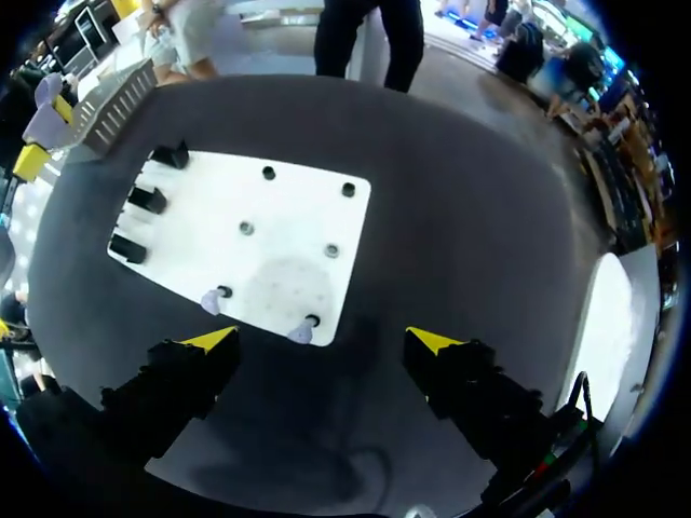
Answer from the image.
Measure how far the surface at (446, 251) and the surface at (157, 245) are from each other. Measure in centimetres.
30
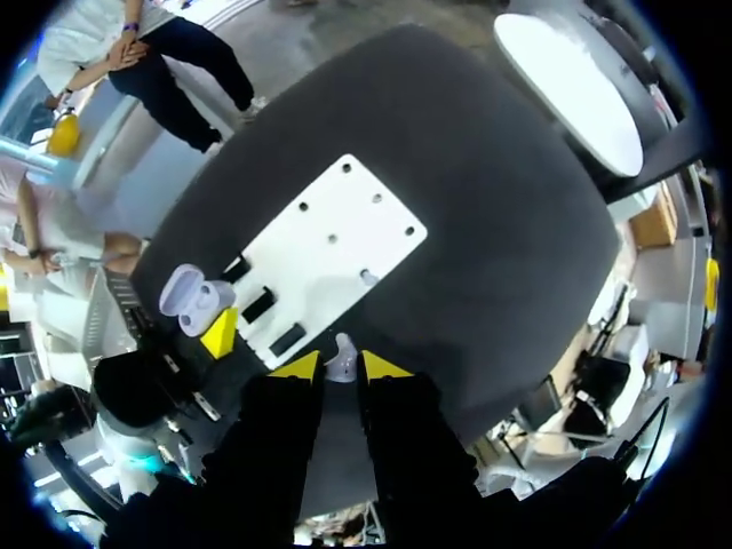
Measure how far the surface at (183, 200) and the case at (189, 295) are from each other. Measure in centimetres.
30
